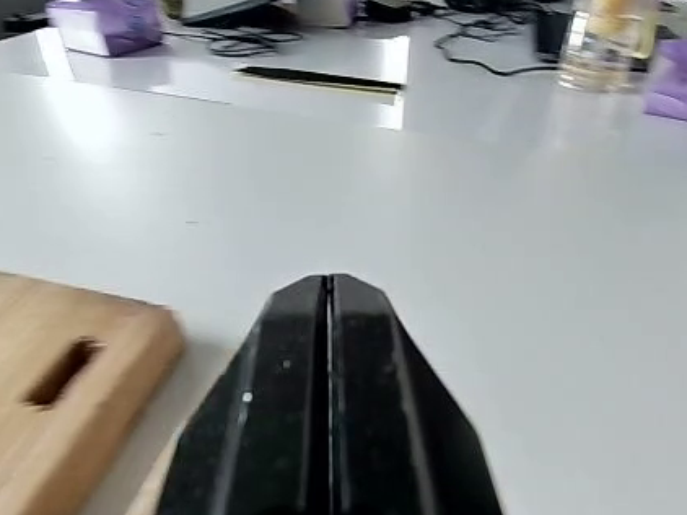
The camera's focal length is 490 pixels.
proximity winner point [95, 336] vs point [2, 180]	point [95, 336]
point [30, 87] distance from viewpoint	575 millimeters
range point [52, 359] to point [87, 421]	41 millimeters
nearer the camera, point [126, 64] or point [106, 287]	point [106, 287]
